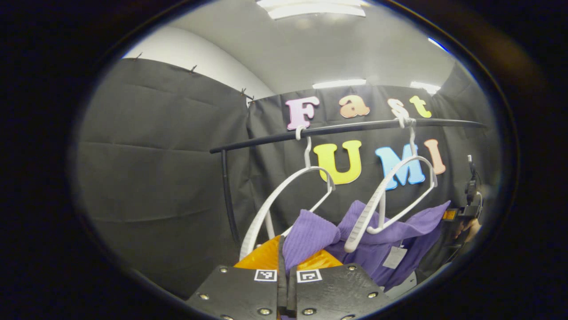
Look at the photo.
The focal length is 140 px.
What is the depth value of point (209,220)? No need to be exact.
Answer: I'd estimate 692 mm.
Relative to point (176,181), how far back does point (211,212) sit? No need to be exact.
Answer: About 144 mm further away.
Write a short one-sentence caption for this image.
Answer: A gripper reaches toward a purple garment near white hangers on a rack.
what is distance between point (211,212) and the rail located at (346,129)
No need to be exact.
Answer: 843 mm or so.
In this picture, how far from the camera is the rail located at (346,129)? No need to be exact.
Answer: Roughly 243 mm from the viewpoint.
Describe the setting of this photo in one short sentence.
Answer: It is an indoor space with black fabric backdrops and a clothes rack under ceiling lights.
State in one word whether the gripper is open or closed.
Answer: Closed
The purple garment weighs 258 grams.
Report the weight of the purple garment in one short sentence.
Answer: The purple garment weighs 258 grams.
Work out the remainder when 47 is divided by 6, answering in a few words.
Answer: The remainder is 5.
